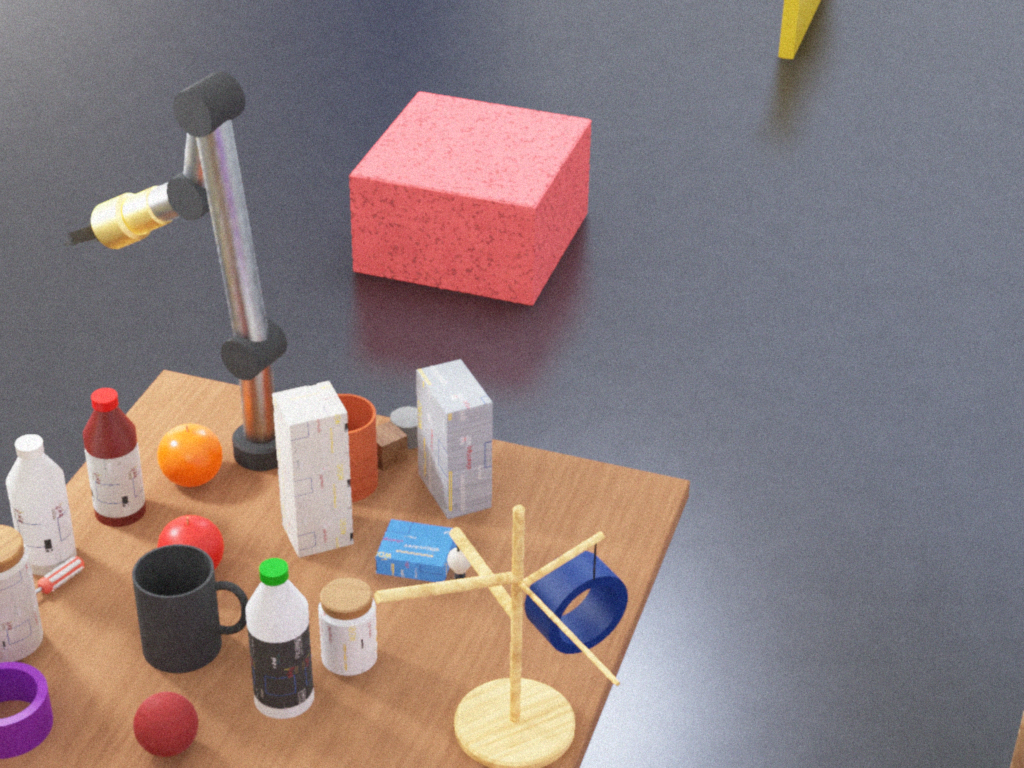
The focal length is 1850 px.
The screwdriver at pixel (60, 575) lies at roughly 2.16 m from the camera.
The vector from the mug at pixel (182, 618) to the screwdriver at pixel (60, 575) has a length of 0.23 m.
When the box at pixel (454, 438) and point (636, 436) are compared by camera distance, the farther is point (636, 436).
